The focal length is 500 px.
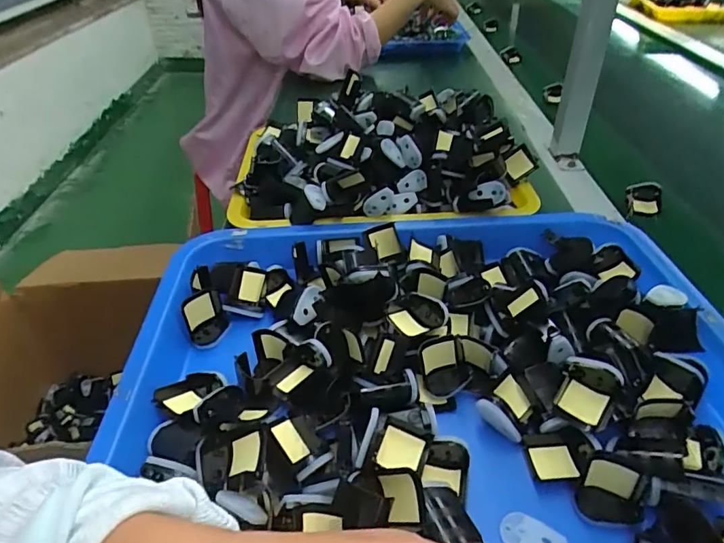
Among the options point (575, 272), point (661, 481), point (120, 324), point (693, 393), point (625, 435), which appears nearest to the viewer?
point (661, 481)

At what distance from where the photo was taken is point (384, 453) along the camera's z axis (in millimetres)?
320

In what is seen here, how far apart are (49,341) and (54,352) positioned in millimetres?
34

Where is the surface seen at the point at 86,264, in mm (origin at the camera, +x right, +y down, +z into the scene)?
(-590, -17, 1055)

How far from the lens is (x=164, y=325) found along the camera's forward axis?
384 mm

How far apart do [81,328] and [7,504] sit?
100.0 cm

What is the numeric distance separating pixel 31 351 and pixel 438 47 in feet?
3.672

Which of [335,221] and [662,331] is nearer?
[662,331]

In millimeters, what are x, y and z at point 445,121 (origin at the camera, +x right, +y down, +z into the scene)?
(95, -171, 563)

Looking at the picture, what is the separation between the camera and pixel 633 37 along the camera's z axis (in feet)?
4.116

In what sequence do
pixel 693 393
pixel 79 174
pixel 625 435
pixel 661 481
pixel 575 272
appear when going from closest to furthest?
pixel 661 481
pixel 625 435
pixel 693 393
pixel 575 272
pixel 79 174

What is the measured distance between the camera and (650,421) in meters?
0.327

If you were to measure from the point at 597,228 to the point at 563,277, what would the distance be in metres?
0.079

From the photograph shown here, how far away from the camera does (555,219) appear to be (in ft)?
1.570

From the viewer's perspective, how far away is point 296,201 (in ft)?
1.684

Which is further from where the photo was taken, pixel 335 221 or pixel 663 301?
pixel 335 221

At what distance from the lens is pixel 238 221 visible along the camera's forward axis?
1.688ft

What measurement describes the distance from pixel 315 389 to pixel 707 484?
233 millimetres

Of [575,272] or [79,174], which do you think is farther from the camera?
[79,174]

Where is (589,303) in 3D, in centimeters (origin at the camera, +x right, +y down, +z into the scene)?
(18.1, 2.5, 40.0)

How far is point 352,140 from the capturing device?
1.692ft

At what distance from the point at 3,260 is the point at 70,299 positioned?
3.024ft

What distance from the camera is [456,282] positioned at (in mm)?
427
